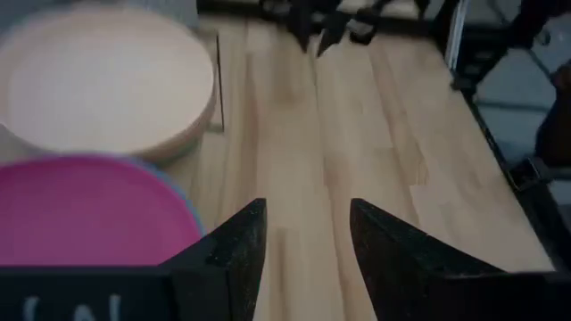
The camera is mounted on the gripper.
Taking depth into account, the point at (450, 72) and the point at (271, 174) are 0.52 m apart.
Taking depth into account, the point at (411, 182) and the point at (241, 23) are 0.51 m apart.
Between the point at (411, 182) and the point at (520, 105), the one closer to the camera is the point at (411, 182).
